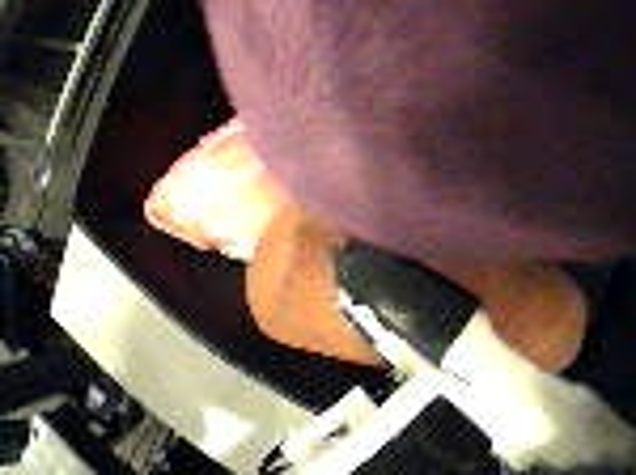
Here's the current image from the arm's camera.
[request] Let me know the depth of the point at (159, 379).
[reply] 30.9 cm.
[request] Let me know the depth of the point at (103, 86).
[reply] 107.7 cm.
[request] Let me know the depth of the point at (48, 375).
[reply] 47.7 cm.
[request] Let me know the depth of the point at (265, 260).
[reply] 13.6 cm.
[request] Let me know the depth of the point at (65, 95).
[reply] 95.3 cm.
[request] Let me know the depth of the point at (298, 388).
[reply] 13.8 cm.
